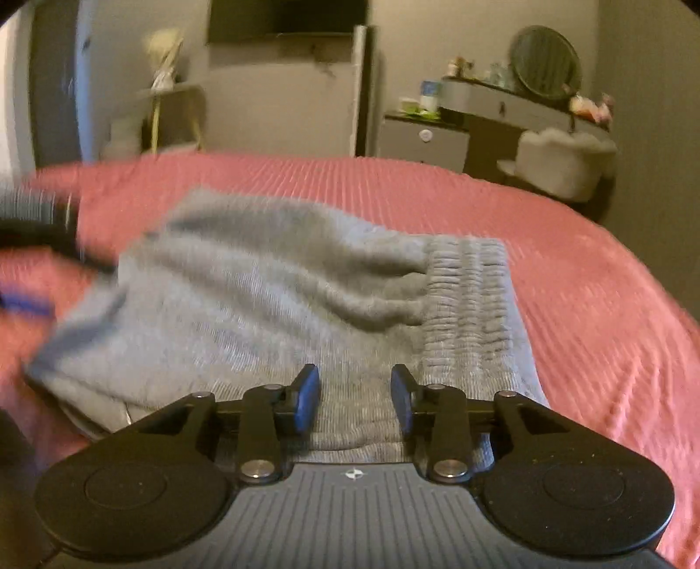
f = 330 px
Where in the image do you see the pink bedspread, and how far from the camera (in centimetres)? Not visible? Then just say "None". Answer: column 591, row 307, 33 cm
